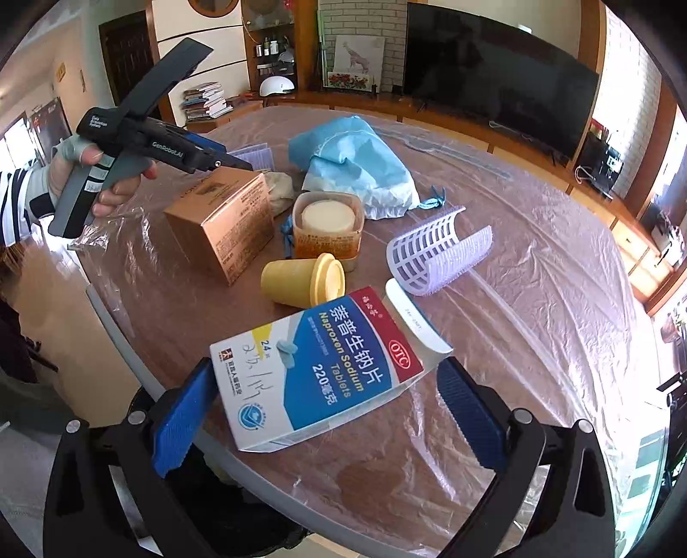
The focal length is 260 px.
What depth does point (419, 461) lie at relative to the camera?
0.364ft

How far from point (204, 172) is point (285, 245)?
18.5 cm

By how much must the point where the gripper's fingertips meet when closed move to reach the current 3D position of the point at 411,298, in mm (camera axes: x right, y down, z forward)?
(51, -31, 39)

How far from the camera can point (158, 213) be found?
235 mm

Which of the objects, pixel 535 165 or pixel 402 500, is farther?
pixel 535 165

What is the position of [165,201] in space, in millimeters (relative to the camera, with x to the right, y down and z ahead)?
(-190, -100, 248)

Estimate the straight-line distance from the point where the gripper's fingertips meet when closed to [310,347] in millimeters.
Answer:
31

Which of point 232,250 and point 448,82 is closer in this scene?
point 232,250

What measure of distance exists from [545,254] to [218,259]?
28.3 centimetres

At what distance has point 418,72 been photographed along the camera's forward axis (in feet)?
3.833

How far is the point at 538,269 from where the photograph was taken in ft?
0.603

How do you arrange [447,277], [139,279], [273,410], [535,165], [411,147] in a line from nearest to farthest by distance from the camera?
[273,410] < [447,277] < [139,279] < [411,147] < [535,165]

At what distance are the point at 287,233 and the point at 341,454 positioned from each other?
0.157 metres

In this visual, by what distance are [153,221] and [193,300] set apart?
0.133 meters

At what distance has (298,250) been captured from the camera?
16.7 cm

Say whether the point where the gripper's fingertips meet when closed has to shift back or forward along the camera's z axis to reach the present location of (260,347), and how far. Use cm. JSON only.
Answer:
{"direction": "back", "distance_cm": 2.6}

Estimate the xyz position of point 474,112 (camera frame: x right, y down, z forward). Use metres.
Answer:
(0.910, -1.122, 1.219)

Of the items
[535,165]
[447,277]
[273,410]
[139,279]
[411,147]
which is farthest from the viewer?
[535,165]

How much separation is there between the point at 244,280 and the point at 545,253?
0.902 feet

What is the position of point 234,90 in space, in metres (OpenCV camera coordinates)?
(-0.809, -1.655, 1.631)

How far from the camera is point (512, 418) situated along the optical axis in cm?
6.2

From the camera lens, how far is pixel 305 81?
63.08 inches

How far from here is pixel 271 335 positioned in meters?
0.106

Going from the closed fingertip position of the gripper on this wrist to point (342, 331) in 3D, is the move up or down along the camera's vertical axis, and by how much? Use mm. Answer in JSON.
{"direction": "up", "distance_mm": 19}

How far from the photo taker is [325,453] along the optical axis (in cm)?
11.6

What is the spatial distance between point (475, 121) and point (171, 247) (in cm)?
186.7
